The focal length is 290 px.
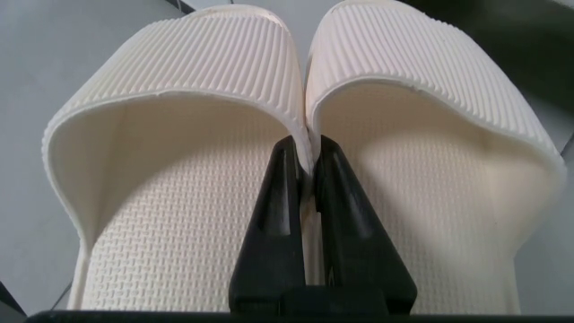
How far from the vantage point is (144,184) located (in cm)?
19.3

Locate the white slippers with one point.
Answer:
(224, 135)

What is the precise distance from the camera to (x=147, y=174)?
7.61 inches

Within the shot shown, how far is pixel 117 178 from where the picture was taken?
0.679 ft
